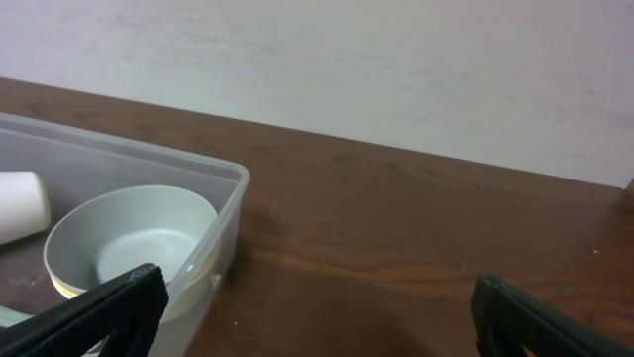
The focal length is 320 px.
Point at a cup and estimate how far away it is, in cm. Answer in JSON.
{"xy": [19, 204], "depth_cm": 27.5}
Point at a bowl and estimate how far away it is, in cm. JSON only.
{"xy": [129, 233], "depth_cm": 28.8}
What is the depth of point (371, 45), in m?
0.513
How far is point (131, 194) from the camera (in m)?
0.276
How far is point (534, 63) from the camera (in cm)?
50.3
